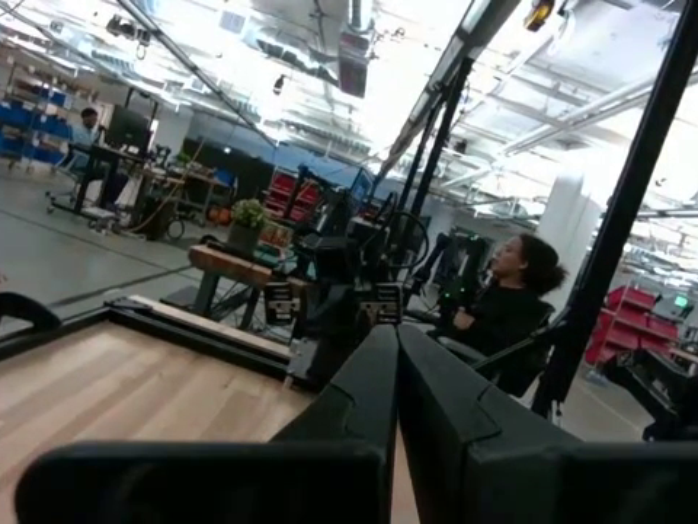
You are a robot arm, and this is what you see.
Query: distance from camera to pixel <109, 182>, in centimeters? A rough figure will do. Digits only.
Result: 539
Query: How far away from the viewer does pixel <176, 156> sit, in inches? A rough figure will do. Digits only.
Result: 220
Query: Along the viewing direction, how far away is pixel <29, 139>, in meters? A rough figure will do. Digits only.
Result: 5.18
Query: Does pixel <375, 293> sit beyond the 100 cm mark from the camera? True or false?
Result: false
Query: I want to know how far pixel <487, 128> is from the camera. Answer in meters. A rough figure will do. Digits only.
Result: 5.30
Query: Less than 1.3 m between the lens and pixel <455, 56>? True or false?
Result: false
